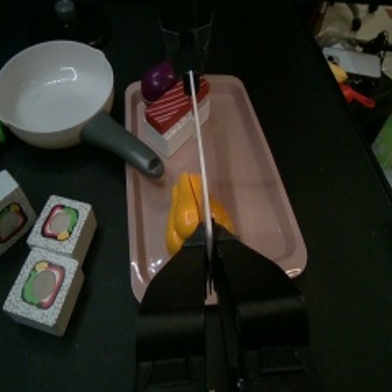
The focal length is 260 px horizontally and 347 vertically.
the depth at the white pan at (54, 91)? Close to 0.315m.
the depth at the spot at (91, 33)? Close to 0.378m.
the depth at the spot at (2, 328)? Close to 0.197m.
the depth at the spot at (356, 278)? Close to 0.230m.
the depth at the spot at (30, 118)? Close to 0.289m.
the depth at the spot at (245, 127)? Close to 0.313m.
